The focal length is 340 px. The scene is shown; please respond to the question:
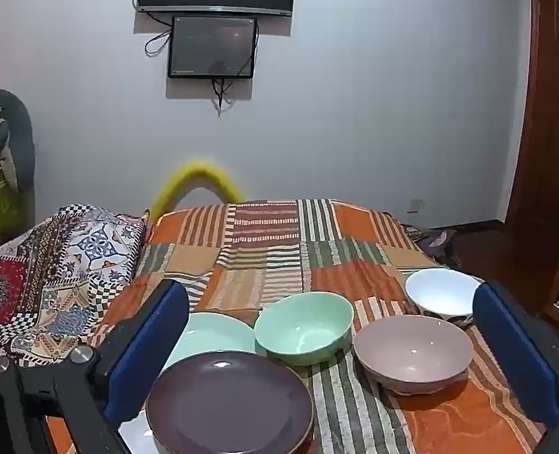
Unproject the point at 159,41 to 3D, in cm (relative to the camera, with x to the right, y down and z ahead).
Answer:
(-59.2, -82.8, 135.4)

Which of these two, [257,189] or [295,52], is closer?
[295,52]

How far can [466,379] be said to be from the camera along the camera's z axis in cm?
38.1

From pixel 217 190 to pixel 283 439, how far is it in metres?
1.46

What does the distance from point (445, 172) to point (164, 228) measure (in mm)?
1777

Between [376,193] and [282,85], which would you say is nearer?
[282,85]

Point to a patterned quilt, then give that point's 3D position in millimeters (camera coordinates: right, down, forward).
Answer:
(53, 275), at (-571, 139, 719)

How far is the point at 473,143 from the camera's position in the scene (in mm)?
1958

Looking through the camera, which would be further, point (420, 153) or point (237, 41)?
point (420, 153)

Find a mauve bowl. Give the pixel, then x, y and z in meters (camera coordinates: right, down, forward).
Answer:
(413, 353), at (0.183, 0.186, 0.438)

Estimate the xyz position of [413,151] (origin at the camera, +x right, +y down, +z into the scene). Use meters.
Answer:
(0.789, -0.441, 1.873)

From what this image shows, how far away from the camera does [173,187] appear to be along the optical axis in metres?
1.62

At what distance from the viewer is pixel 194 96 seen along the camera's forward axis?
1.50 meters

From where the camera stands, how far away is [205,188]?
5.471ft

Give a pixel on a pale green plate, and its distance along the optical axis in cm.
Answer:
[214,334], 51.9 cm

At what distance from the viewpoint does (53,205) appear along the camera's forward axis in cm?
152.2

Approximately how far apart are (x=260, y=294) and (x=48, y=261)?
579mm

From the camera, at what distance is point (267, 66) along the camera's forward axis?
59.52 inches

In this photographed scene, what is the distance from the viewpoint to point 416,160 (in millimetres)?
1904

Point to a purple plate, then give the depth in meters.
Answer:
[229,412], 0.378 meters

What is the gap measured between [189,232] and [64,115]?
3.552 ft

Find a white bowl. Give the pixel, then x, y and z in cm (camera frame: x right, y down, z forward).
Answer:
(443, 295), at (28.9, 13.1, 55.9)

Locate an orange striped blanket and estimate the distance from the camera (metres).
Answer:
(387, 453), 0.308 metres
